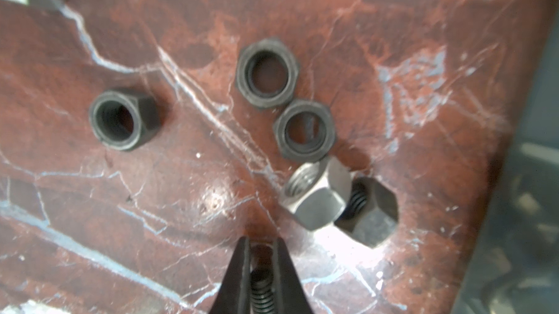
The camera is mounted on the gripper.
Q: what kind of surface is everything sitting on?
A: it's a reddish-brown, marble-look surface with pale veins.
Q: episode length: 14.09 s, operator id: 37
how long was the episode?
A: the episode was 14.09 s long.
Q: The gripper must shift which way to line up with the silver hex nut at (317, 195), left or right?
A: Right.
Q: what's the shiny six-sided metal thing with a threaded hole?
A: a hex nut
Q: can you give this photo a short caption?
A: a gripper hovers over some loose metal nuts on a veined, reddish-brown surface.
